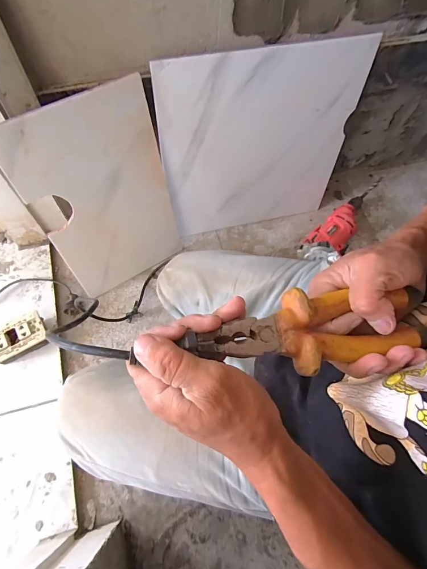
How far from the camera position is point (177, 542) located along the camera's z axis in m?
0.58

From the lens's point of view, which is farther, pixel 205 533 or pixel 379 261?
pixel 205 533

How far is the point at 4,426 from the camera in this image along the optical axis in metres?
0.62

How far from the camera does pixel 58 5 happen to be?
0.41 metres

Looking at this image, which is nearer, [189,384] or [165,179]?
[189,384]

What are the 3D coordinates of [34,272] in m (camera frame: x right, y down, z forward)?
(-0.410, -0.027, 0.738)

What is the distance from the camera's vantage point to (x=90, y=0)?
1.384ft

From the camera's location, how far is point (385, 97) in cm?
71.0

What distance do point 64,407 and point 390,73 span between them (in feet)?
2.74

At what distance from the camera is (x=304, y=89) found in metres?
0.60

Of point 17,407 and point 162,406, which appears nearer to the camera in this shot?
point 162,406

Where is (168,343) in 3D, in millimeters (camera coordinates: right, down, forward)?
(-31, 40, 225)

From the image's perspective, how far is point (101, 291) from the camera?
73.0cm

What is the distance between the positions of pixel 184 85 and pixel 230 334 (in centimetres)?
46.1

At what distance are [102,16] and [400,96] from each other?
0.63 m

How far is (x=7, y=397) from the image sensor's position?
635 mm

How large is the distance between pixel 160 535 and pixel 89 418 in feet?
0.98

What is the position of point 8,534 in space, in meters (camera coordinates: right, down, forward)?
(-0.348, 0.424, 0.552)

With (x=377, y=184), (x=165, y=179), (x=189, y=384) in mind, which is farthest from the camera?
(x=377, y=184)

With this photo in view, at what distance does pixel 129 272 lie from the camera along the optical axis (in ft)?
2.48

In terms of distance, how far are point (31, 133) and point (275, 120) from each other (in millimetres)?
439

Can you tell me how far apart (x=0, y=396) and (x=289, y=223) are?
762 mm

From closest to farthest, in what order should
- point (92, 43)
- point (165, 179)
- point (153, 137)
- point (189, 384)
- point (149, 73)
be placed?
1. point (189, 384)
2. point (92, 43)
3. point (149, 73)
4. point (153, 137)
5. point (165, 179)
